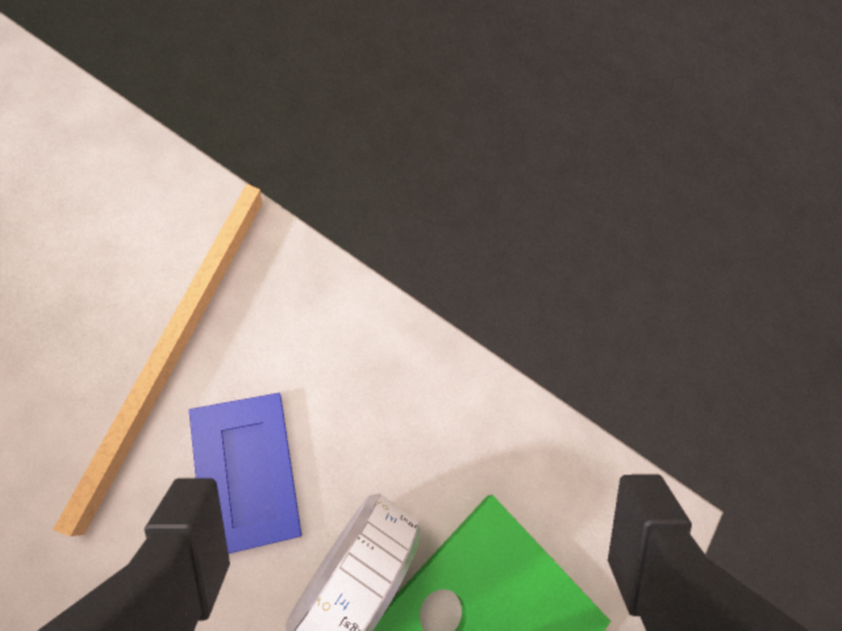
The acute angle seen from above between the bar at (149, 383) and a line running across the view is 70°.
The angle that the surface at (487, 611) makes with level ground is 0°.
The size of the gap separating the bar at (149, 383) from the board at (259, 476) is 1 in.
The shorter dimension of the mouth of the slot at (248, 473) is 1 in.
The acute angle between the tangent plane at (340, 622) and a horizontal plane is 26°.
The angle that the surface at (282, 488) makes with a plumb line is 90°.
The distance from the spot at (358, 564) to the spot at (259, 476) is 4 in.
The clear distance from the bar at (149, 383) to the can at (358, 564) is 5 in.
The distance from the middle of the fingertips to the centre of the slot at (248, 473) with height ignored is 3 in.
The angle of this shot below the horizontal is 69°.
